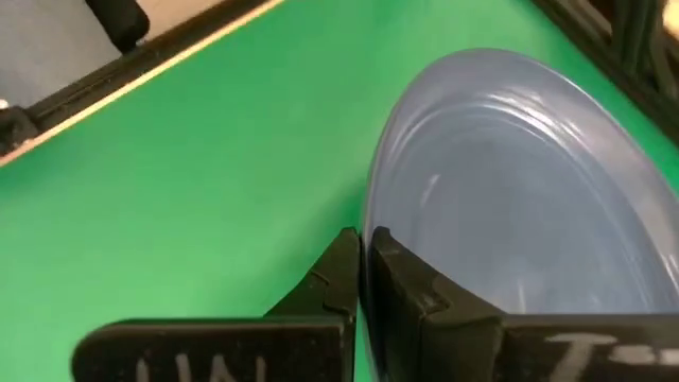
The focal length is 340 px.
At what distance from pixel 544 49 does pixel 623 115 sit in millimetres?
88

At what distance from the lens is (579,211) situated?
166mm

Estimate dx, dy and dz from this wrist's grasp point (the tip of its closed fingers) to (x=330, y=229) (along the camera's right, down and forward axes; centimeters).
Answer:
(-1.6, 0.9, 12.3)

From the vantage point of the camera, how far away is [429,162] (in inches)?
5.73

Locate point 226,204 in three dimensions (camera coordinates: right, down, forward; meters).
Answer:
(-0.074, 0.010, 0.225)

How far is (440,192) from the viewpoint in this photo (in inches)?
5.74

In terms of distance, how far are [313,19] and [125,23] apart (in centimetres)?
13.6

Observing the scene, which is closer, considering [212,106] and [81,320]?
[81,320]

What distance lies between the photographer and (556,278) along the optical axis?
0.510ft

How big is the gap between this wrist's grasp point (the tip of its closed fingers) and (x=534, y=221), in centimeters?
9.2

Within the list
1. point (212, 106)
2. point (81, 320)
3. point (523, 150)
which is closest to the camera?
point (523, 150)

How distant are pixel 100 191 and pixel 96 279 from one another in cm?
5.4

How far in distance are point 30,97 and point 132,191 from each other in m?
0.091

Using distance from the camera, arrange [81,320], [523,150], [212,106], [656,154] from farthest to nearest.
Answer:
[656,154], [212,106], [81,320], [523,150]

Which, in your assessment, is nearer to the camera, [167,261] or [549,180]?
[549,180]

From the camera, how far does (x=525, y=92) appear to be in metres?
0.164

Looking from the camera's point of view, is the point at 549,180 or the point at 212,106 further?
the point at 212,106

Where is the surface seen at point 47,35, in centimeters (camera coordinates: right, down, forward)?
(-19.9, -10.4, 23.2)

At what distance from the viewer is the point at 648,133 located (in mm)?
295

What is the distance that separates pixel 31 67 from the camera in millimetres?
225

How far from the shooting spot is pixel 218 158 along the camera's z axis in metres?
0.231

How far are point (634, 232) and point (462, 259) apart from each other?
0.332ft

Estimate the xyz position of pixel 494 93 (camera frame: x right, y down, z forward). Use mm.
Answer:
(72, -44, 159)

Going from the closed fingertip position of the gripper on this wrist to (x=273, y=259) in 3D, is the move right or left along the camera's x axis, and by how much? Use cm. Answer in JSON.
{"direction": "left", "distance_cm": 5.3}

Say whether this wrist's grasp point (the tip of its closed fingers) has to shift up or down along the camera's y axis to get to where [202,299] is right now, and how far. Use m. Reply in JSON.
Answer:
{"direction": "down", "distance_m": 0.049}

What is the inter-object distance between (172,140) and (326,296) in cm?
20.5

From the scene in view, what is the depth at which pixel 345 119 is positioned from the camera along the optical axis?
9.97 inches
